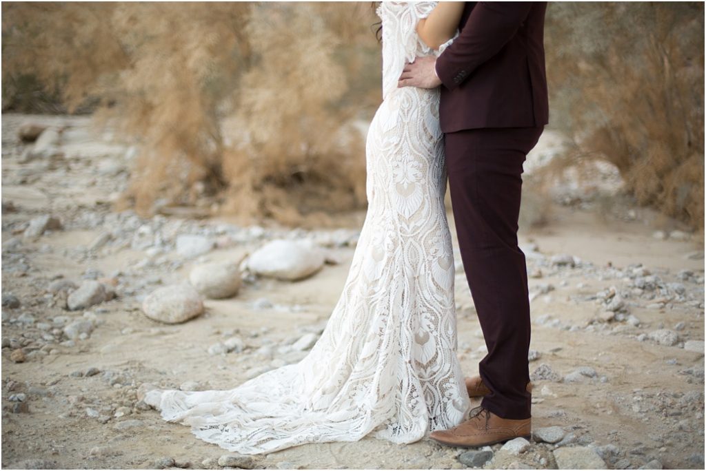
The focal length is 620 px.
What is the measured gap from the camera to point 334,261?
17.2ft

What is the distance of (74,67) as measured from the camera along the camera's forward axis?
700 cm

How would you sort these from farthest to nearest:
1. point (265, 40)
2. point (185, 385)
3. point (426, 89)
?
point (265, 40)
point (185, 385)
point (426, 89)

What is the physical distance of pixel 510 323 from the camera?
2.21 meters

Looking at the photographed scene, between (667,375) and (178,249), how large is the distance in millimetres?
4085

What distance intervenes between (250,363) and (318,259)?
5.74ft

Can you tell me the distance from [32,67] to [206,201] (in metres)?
2.40

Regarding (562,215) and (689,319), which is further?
(562,215)

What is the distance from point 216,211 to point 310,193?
45.4 inches

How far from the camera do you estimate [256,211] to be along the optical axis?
21.4ft

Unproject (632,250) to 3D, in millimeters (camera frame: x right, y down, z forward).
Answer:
(2311, 128, 5105)

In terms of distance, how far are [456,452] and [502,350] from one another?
0.44 metres

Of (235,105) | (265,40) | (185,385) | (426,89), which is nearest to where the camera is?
(426,89)

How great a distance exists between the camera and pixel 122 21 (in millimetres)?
6289

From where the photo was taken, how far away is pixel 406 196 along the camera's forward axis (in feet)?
7.87

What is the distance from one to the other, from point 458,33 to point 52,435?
2.23m

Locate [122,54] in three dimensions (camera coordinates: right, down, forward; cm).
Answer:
(-266, -209, 712)

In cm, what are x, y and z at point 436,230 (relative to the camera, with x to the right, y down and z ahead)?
(33, -2, 242)

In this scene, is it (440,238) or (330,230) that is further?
(330,230)

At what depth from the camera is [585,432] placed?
249 cm

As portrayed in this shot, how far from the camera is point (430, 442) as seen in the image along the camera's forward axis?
2395 millimetres

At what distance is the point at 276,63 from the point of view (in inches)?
246

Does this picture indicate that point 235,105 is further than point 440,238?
Yes
